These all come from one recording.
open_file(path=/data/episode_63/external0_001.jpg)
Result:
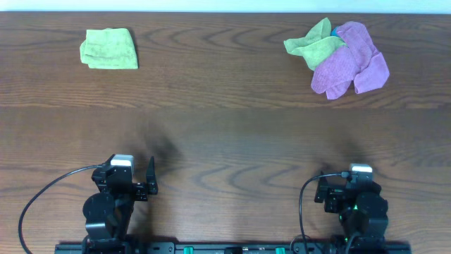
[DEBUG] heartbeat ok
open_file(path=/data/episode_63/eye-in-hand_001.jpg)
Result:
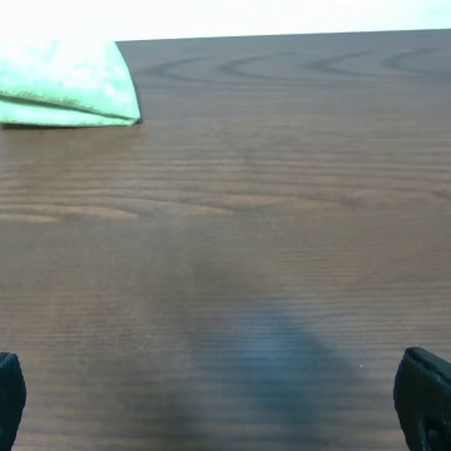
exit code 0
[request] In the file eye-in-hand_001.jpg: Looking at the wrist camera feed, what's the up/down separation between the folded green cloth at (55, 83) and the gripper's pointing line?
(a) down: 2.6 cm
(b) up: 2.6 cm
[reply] b
